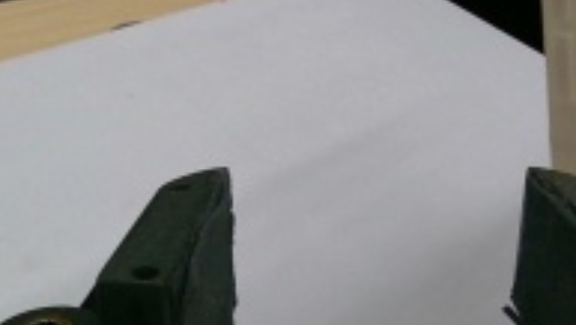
Query: Can you measure the spot at pixel column 210, row 16 to the spot at pixel column 183, row 248? Report lengths in mm.
Result: ~404 mm.
Query: How far is the spot at pixel column 338, row 111 from where the picture was taken? Report lengths in mm.
Result: ~406 mm.
Query: The spot at pixel column 210, row 16 is it farther from camera than the spot at pixel column 276, row 290? (yes/no)
Result: Yes.
Query: Of the spot at pixel column 183, row 248 and the spot at pixel column 410, row 245, which one is farther from the camera?
Result: The spot at pixel column 410, row 245.
Query: For this image, determine the depth of the spot at pixel column 490, row 135. Report lengths in mm.
Result: ~416 mm.
